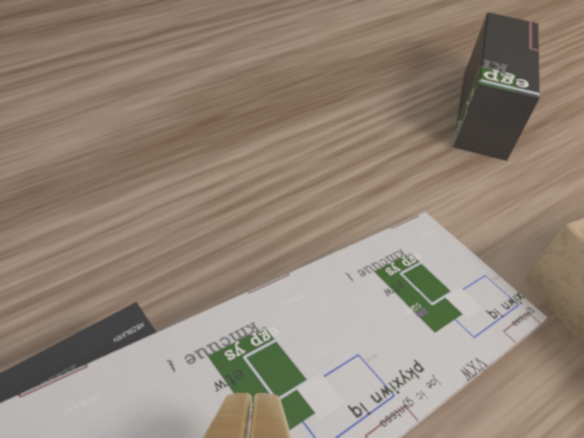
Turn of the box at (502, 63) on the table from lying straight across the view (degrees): 73 degrees
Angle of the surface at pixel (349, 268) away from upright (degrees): 79 degrees
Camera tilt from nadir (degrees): 41 degrees
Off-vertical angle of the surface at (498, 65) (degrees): 90 degrees
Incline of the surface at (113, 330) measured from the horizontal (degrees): 0 degrees
